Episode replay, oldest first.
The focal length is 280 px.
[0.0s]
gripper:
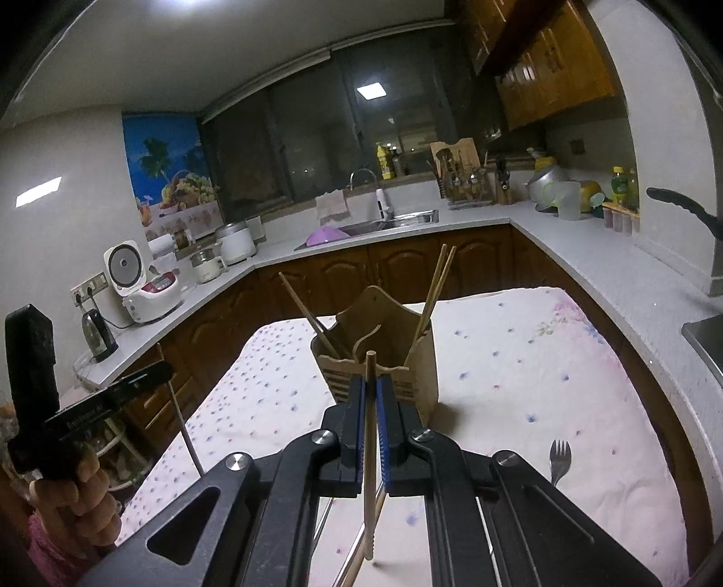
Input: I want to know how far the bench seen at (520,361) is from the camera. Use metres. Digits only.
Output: 0.40
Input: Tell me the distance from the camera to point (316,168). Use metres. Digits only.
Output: 1.89
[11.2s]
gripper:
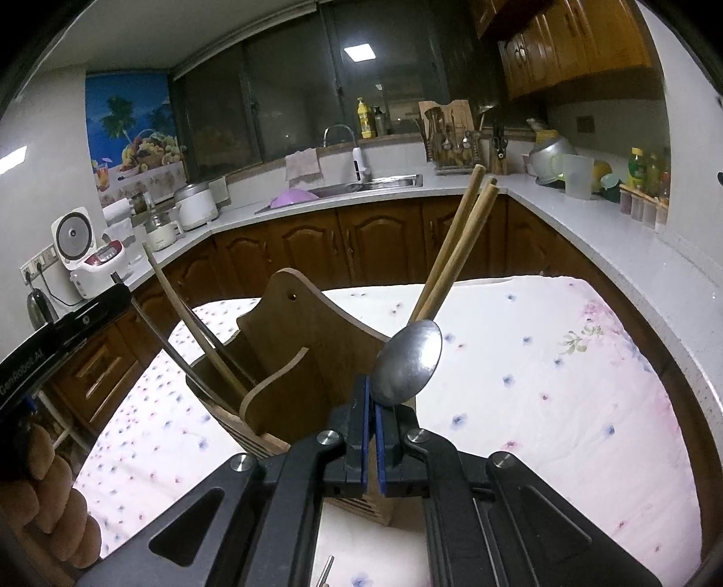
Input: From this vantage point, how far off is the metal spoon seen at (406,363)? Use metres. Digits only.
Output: 0.09
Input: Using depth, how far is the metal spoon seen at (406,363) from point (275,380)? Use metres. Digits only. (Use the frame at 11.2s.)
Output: 0.09
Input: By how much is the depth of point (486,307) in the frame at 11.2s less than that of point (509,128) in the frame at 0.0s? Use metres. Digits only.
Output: 0.96
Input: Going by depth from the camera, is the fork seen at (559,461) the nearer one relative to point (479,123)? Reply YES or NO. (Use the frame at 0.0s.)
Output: YES
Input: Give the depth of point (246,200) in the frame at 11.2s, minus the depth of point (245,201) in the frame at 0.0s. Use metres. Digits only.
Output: -0.43
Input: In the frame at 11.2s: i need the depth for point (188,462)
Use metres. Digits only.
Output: 0.23
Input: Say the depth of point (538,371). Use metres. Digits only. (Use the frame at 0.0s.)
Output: 0.37
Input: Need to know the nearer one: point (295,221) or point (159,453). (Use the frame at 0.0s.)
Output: point (159,453)
